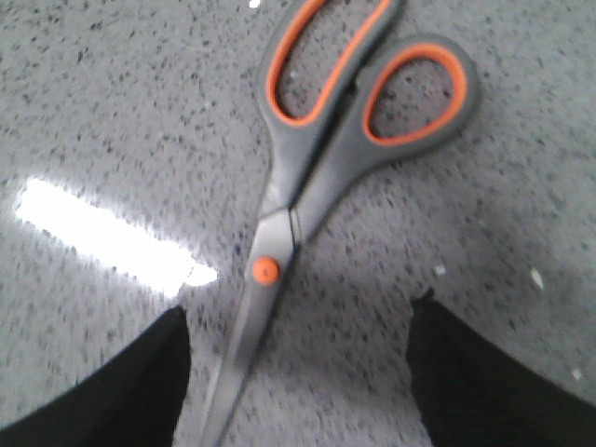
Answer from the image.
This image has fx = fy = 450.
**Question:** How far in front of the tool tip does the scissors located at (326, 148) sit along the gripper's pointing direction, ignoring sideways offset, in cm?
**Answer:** 7.2

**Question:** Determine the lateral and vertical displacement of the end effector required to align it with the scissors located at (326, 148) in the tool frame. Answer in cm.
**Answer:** right: 1.0; up: 3.4

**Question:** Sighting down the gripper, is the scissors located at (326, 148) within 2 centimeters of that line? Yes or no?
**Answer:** No.

